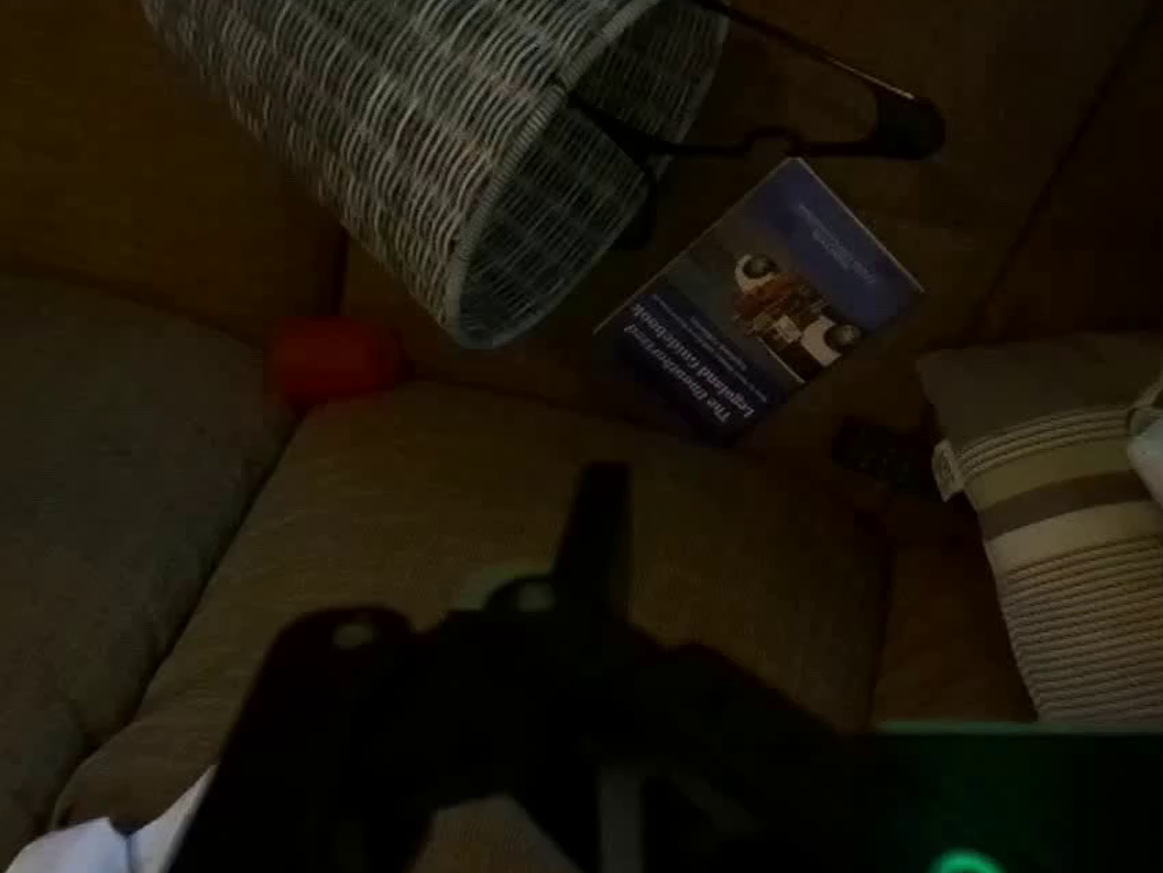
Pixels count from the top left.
So the gripper opens to 30 centimeters. Is the Legoland guidebook narrow enough for it? Write 1 for yes and 0 for no. Answer: 1
Which is true of the wicker basket at (415,66) compared with the Legoland guidebook: it is farther from the camera, or it is closer to the camera? Answer: closer
Hey, in this wrist-cam shot, is the Legoland guidebook down or up from the striped pillow at (1084,558)? Answer: up
The Legoland guidebook is the target. Which way does the striped pillow at (1084,558) have to move in the image to reach it, right or left? Answer: left
